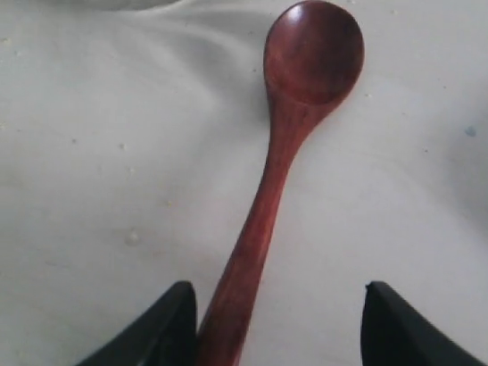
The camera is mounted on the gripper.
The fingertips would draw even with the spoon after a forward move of 9.4 centimeters.
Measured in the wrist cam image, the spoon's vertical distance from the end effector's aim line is 6.3 centimeters up.
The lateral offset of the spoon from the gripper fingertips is 1.5 centimeters to the right.
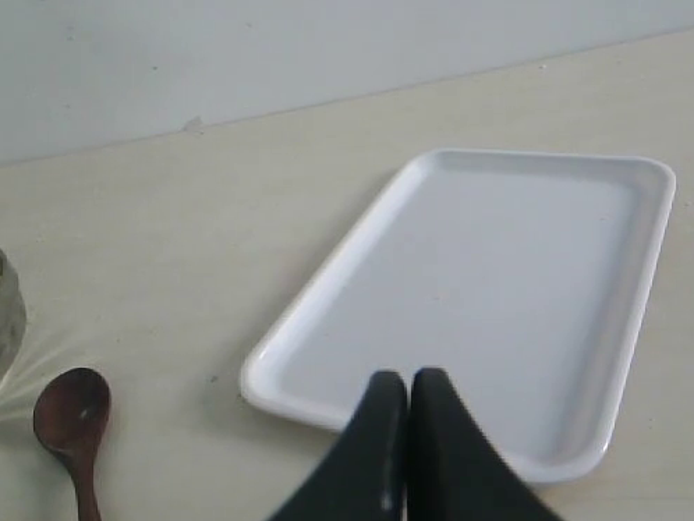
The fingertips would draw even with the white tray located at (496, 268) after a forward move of 28.7 centimeters.
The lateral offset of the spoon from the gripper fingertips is 18.3 centimeters to the left.
